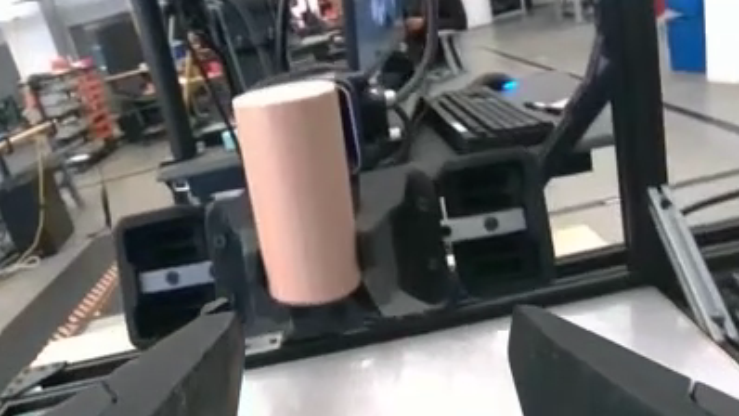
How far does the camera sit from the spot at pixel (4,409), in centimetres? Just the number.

65.1

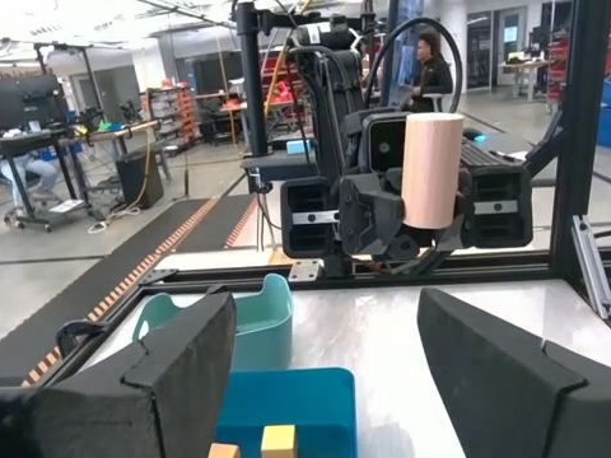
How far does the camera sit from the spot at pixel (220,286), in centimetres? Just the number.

75.2

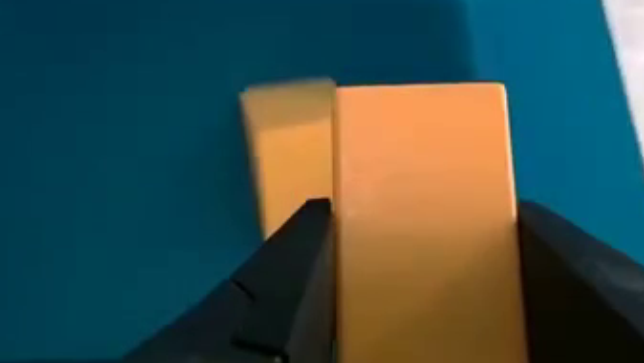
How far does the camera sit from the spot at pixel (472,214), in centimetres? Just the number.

9.4

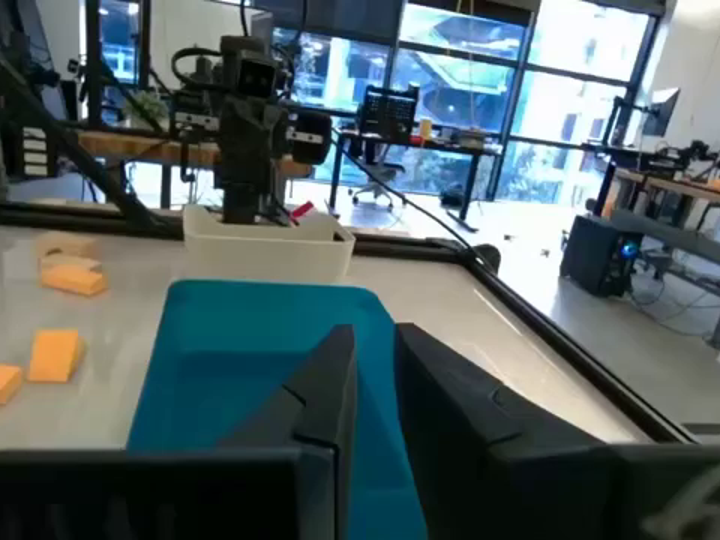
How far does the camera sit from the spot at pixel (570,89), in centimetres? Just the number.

467.0

